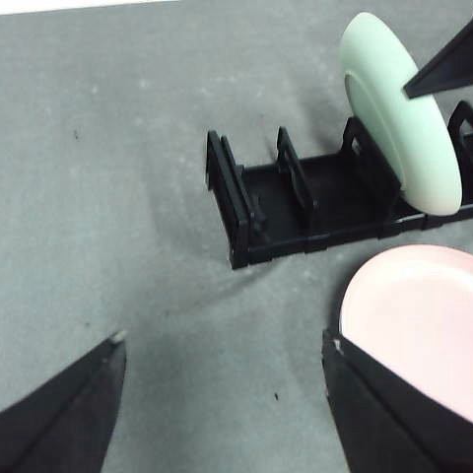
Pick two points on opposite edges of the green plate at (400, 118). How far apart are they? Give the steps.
Actual size ≈ 18.5 cm
Edge pixels: (349, 24), (451, 214)
Apparent size = √((451 - 349)² + (214 - 24)²) = 216 px
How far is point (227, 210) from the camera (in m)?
0.46
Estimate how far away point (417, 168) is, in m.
0.36
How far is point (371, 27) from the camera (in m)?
0.37
